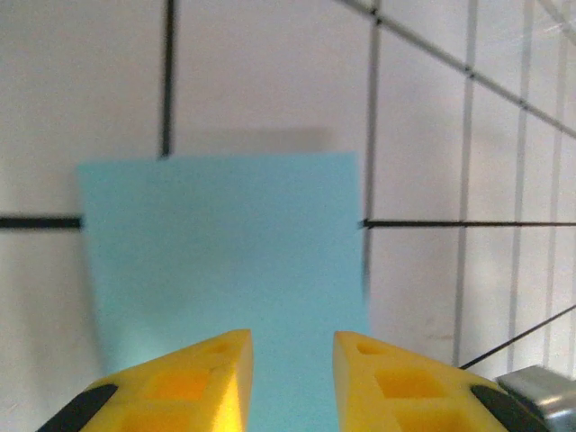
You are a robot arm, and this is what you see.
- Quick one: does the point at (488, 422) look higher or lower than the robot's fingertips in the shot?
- In the shot, the point at (488, 422) appears lower than the robot's fingertips.
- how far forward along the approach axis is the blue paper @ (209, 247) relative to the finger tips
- The blue paper @ (209, 247): 3.4 centimetres.
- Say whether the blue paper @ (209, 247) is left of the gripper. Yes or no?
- Yes
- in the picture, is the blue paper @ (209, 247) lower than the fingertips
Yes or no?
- No.
